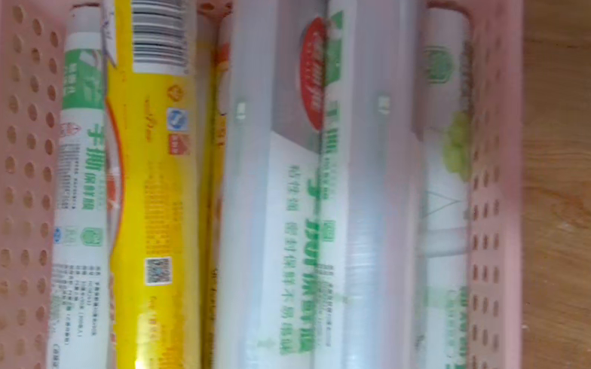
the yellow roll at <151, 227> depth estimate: 229 millimetres.
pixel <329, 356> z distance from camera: 227 millimetres.
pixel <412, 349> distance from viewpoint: 228 millimetres.
